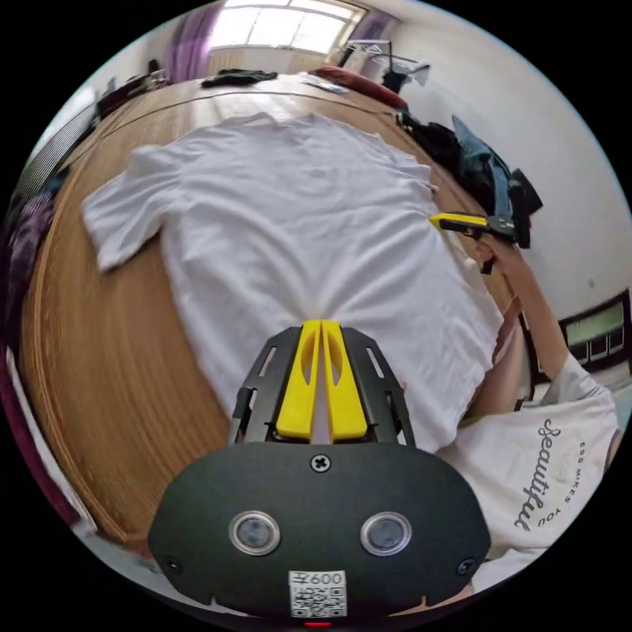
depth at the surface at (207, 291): 22.9 cm
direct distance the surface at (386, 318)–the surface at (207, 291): 27.4 cm
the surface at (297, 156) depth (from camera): 48.6 cm
